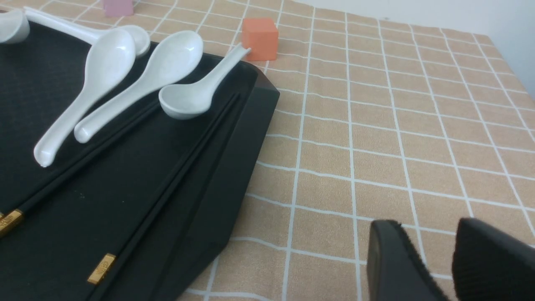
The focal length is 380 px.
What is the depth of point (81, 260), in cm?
24.3
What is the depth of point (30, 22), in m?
0.421
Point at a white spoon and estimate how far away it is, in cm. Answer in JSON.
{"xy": [112, 52], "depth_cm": 37.6}
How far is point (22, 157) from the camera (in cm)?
30.0
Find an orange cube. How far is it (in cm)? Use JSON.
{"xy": [259, 28], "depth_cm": 41.7}
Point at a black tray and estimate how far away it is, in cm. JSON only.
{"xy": [99, 195], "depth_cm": 28.1}
